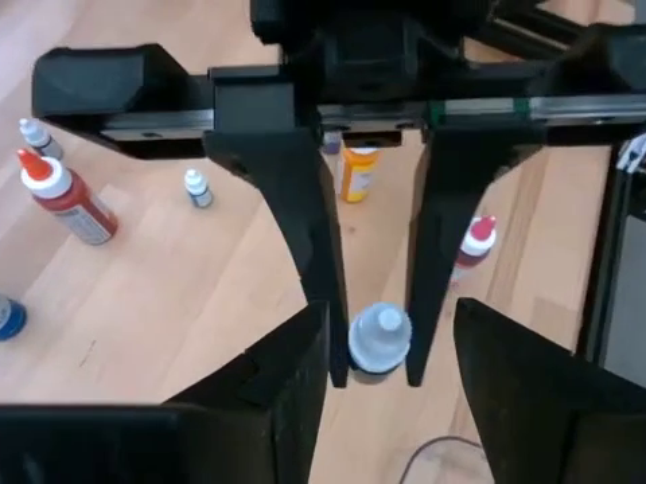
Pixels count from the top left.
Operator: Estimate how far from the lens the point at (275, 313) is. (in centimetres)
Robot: 38.8 centimetres
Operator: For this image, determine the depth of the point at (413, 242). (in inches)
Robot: 4.9 inches
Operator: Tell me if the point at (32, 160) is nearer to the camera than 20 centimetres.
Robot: nope
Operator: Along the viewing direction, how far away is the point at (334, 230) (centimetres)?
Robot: 13.1 centimetres
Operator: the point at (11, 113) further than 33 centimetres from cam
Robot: yep
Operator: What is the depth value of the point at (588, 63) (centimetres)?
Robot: 10.6 centimetres
